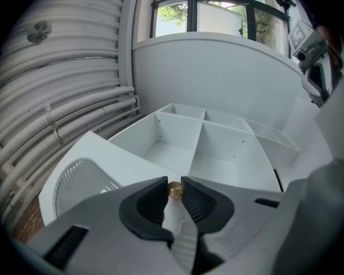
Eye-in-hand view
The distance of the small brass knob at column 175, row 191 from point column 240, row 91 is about 109 centimetres.
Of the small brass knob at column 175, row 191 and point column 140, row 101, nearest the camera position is the small brass knob at column 175, row 191.
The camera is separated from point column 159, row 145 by 65 centimetres.
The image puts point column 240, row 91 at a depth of 69 centimetres.
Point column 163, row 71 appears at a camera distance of 92 centimetres.
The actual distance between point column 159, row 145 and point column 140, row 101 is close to 101 centimetres.
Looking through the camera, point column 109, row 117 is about 88 centimetres away.
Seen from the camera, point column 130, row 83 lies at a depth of 112 centimetres.
